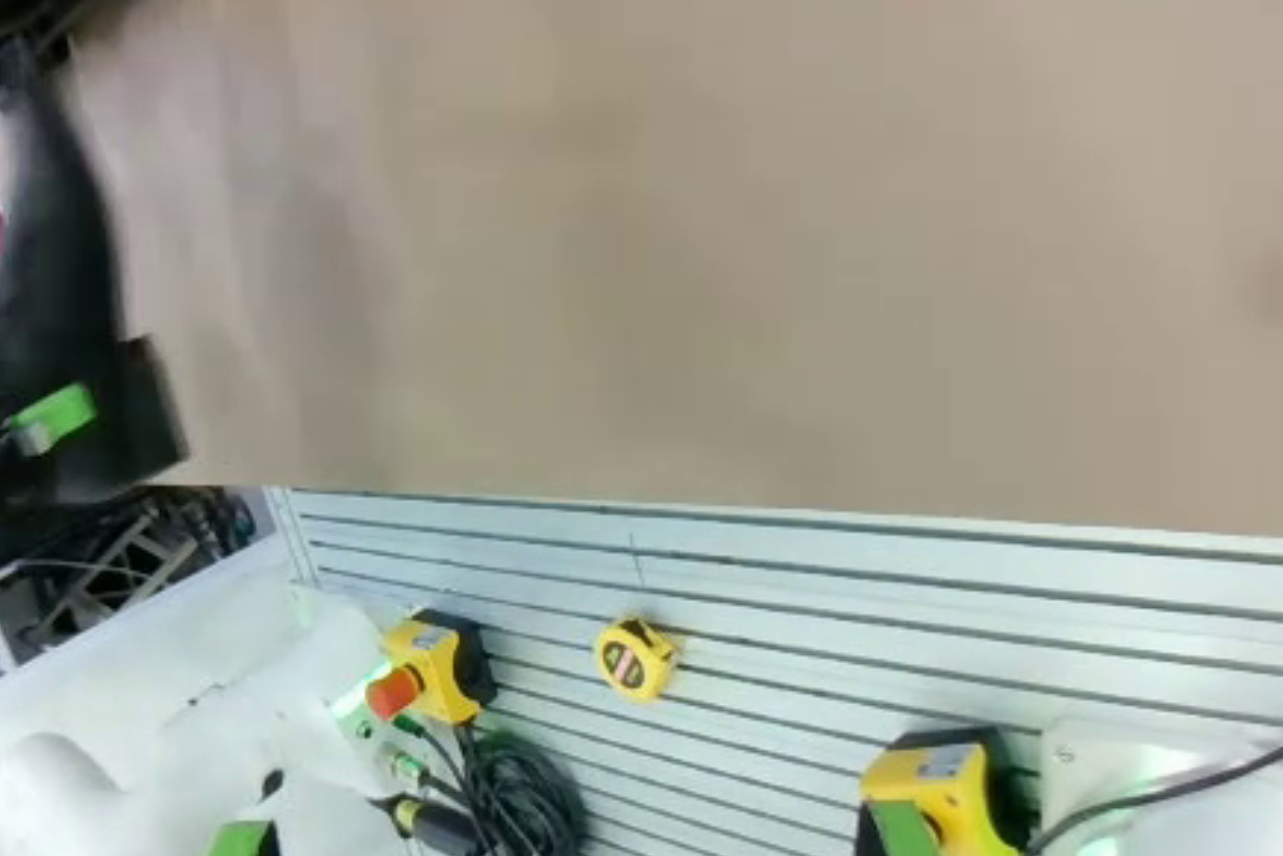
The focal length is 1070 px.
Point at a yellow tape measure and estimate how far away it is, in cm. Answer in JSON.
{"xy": [634, 654], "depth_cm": 75.6}
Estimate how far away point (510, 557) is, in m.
0.847
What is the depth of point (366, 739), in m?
1.001
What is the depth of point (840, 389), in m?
0.400
